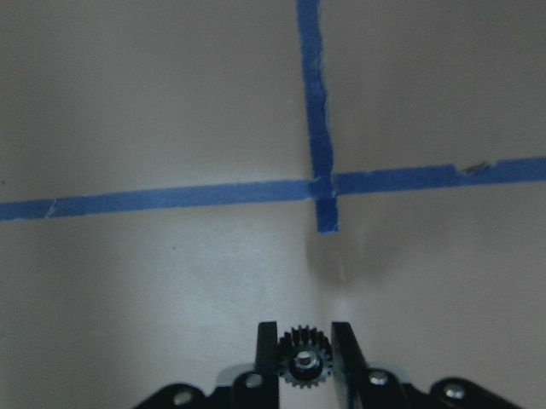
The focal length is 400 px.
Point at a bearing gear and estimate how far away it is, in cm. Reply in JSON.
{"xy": [304, 347], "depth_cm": 14.4}
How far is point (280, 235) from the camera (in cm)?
18.6
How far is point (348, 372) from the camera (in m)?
0.116
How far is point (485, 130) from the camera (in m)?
0.161
